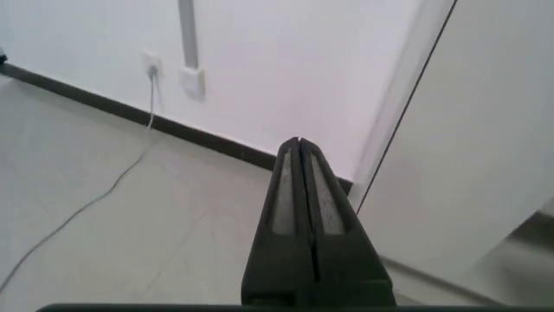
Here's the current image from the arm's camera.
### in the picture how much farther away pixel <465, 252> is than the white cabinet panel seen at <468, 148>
Around 12.2 centimeters, I think.

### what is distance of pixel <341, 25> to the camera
About 56.0 centimeters from the camera.

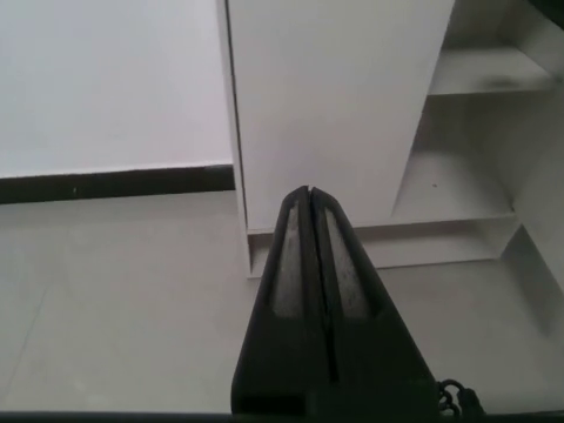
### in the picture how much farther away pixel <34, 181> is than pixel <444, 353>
Around 15.5 centimeters, I think.

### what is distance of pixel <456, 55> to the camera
About 56.8 centimeters from the camera.

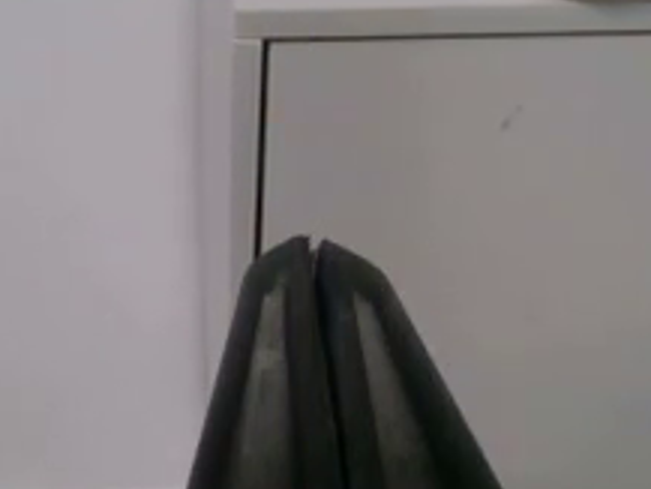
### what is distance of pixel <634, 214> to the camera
About 33.9 centimeters from the camera.

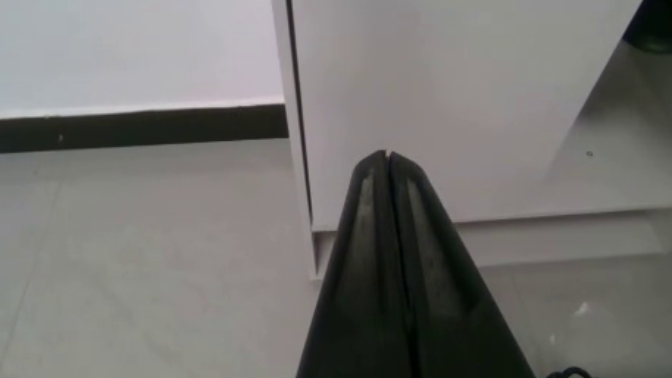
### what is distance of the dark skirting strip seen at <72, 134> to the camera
About 65.7 centimeters from the camera.

